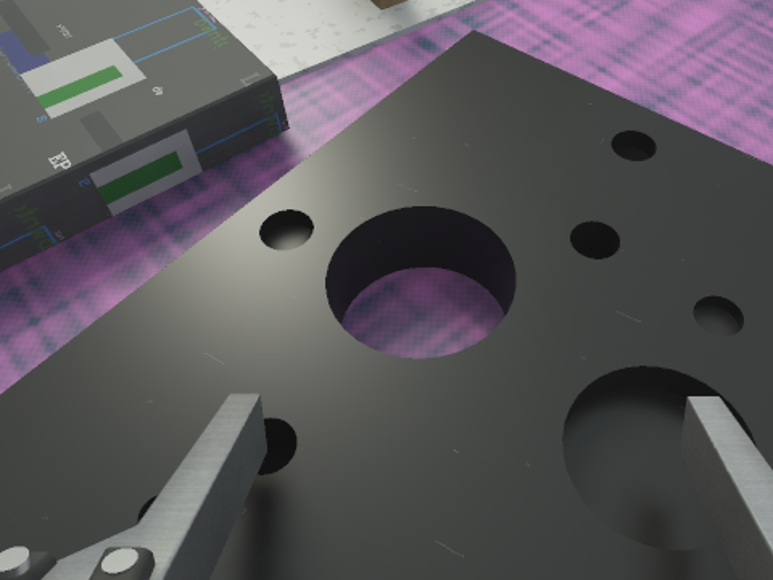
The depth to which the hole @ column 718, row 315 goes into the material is 0.4 cm.
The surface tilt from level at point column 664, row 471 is 0°.
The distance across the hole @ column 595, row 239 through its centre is 1.3 cm.
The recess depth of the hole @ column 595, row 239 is 1.3 cm.
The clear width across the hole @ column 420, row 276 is 4.8 cm.
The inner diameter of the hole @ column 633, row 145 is 1.3 cm.
